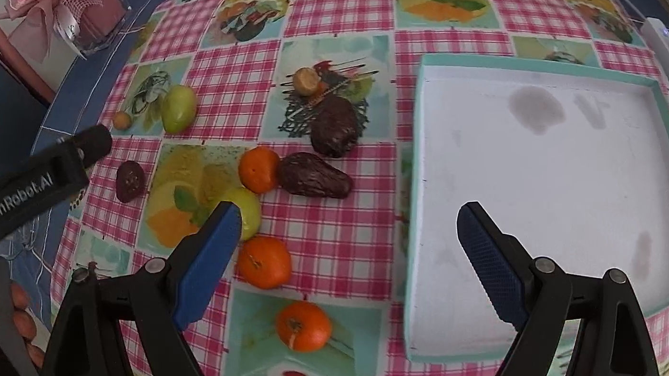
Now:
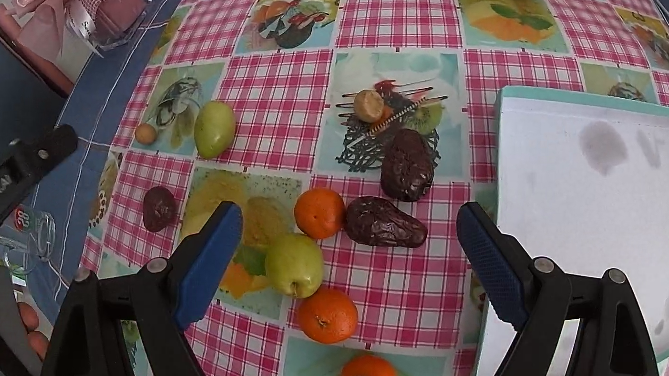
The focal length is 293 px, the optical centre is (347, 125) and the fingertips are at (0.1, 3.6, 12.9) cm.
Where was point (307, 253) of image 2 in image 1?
[245, 202]
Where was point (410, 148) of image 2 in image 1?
[335, 109]
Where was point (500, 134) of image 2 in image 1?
[421, 97]
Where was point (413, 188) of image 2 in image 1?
[335, 141]
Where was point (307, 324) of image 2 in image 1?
[246, 271]
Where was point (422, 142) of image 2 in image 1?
[349, 107]
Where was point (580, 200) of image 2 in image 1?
[510, 156]
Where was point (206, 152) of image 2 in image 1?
[170, 128]
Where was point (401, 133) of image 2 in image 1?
[329, 99]
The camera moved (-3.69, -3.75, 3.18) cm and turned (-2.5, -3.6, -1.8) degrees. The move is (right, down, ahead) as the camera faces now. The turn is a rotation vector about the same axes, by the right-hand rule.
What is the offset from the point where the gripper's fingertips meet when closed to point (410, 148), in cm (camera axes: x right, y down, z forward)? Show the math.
In image 1: (335, 109)
Lens distortion: small
Corrected for the turn = (335, 109) rotated by (2.5, 3.6, 1.8) degrees = (354, 96)
Disparity in x = 354 - 410 = -56 px
Pixels from centre = 354 - 347 = 7 px
Depth = (focal length · move right - pixels from centre · move ahead) / disparity = (293 · (-3.69) - 7 · 3.18) / (-56) = (-1081.17 - 22.26) / (-56) = -1103.43 / (-56) = 19.7 cm
Right of the camera = (x - centre x) · depth / focal length = (410 - 347) · 19.7 / 293 = 4.2 cm
Down from the camera = (y - centre y) · depth / focal length = (148 - 125) · 19.7 / 293 = 1.5 cm
Offset = (right, down, depth) - fingertips = (4.2, 1.5, 19.7) - (0.1, 3.6, 12.9) = (4.1, -2.1, 6.8) cm
Is that point where the fingertips would close? no
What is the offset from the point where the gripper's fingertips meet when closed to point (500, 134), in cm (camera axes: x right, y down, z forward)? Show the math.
In image 1: (421, 97)
Lens distortion: too large to triangulate
Depth ≈ 18.1 cm
Right of the camera ≈ 10.5 cm
Down from the camera ≈ 0.6 cm
Offset = (right, down, depth) - fingertips = (10.5, 0.6, 18.1) - (0.1, 3.6, 12.9) = (10.4, -3.0, 5.2) cm
Is that point where the fingertips would close? no
